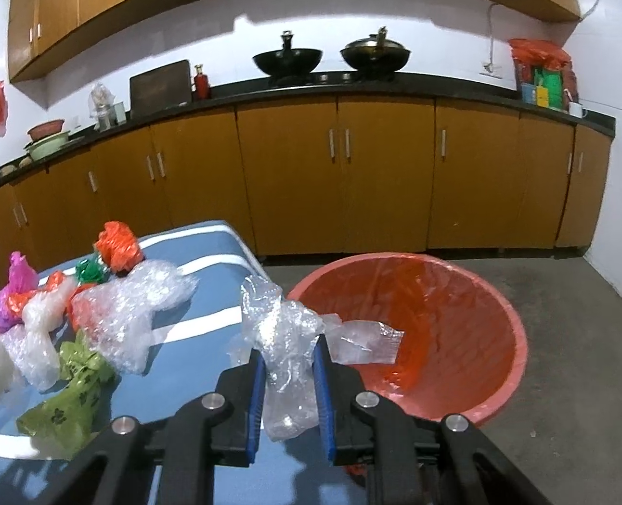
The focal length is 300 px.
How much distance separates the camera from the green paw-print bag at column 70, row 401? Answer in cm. Maybe 15.3 cm.
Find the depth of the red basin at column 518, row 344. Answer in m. Roughly 0.239 m from the viewpoint.
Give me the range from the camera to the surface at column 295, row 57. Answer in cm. 102.0 cm or so.
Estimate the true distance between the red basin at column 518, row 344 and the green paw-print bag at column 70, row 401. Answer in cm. The distance is about 41.6 cm.
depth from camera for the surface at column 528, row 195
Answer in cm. Roughly 106.1 cm from the viewpoint.
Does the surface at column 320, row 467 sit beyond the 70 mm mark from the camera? yes
